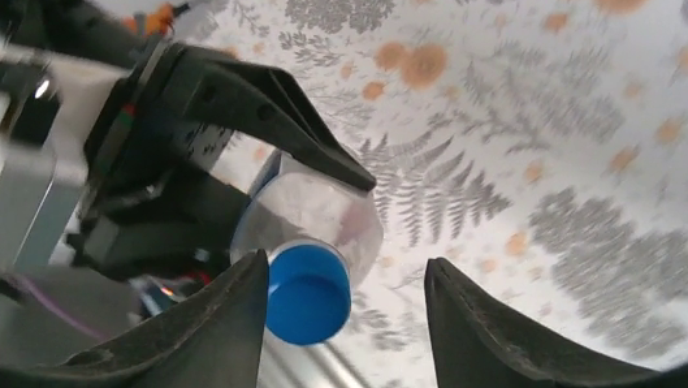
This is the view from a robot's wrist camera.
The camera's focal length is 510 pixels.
gripper has to go left to reach the blue cap?
a: No
b: Yes
Answer: b: Yes
